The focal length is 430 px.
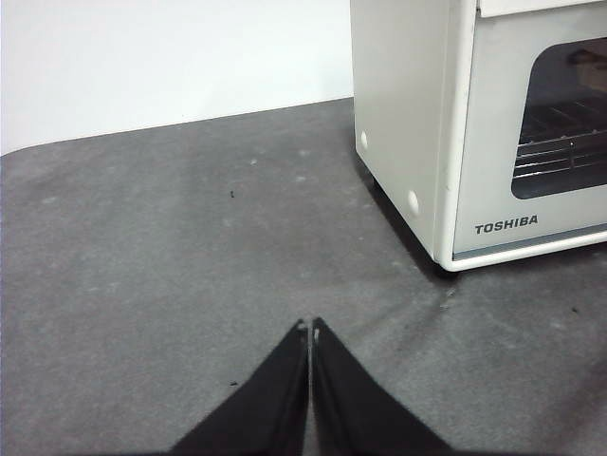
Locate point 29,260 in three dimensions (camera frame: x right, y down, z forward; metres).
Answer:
(-0.256, 0.029, 0.395)

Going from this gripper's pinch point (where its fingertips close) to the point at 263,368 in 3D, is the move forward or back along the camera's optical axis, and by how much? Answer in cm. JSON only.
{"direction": "back", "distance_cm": 3.3}

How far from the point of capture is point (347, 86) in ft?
2.338

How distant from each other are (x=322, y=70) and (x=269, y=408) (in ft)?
2.223

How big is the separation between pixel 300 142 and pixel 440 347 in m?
0.379

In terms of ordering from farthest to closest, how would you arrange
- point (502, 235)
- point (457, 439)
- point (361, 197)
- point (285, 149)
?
point (285, 149), point (361, 197), point (502, 235), point (457, 439)

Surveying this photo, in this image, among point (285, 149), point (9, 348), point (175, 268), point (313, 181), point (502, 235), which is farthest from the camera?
point (285, 149)

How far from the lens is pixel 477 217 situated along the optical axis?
264 millimetres

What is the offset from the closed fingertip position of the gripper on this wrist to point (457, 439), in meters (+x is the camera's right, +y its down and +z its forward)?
(0.072, 0.076, 0.093)

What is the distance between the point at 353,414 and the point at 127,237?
0.386 metres

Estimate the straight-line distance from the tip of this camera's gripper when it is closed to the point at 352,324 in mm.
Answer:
172

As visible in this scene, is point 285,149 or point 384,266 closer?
point 384,266

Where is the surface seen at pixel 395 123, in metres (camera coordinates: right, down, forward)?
(0.061, -0.076, 0.309)

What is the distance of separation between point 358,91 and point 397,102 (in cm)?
11.0

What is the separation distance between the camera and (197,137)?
2.081 ft

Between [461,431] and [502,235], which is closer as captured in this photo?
[461,431]

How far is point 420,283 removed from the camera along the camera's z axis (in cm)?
31.6

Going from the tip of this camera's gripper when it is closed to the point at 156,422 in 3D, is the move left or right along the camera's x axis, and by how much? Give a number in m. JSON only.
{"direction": "left", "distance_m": 0.087}

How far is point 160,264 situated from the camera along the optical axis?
0.370 metres

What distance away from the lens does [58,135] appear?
2.196 feet

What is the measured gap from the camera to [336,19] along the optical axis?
2.146 feet

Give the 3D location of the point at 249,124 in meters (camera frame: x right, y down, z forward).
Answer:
(-0.093, -0.158, 0.657)

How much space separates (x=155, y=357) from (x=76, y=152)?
1.526 ft

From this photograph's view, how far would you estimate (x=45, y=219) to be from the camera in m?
0.461

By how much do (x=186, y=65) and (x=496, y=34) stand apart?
544 millimetres

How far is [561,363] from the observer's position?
0.247 m

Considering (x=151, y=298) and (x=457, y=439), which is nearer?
(x=457, y=439)
